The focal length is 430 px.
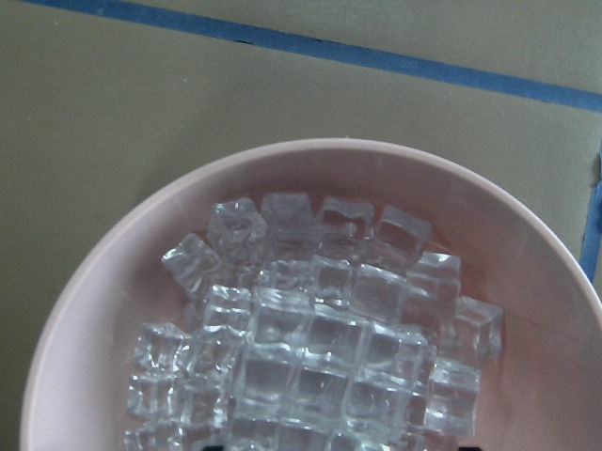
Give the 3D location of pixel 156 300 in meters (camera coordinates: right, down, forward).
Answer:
(-0.064, 0.034, 0.192)

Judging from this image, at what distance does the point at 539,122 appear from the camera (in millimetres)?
242

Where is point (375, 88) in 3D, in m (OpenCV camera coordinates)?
(0.040, -0.074, 0.238)

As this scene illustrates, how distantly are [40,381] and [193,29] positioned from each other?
18.4 centimetres

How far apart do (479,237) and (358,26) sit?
0.445 feet

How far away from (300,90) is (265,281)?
110 millimetres

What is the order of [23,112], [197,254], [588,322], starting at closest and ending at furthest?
[588,322] < [197,254] < [23,112]

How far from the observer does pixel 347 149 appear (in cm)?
14.3

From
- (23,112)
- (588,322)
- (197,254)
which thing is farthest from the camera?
(23,112)

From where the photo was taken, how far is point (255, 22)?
236mm

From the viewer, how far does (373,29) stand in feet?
0.780

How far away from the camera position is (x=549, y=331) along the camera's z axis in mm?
169

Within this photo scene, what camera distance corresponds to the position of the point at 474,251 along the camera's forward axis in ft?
0.608

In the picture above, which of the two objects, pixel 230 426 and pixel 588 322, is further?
pixel 230 426

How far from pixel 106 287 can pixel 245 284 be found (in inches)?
2.23

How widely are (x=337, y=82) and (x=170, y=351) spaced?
0.529ft

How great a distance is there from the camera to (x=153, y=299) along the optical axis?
0.191 metres

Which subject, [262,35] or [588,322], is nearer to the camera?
[588,322]

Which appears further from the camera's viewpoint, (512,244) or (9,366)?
(9,366)

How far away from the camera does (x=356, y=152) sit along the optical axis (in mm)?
145

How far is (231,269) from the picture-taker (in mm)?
188

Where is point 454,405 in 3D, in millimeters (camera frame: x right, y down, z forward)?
(67, 80, 191)

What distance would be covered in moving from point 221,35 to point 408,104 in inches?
4.27
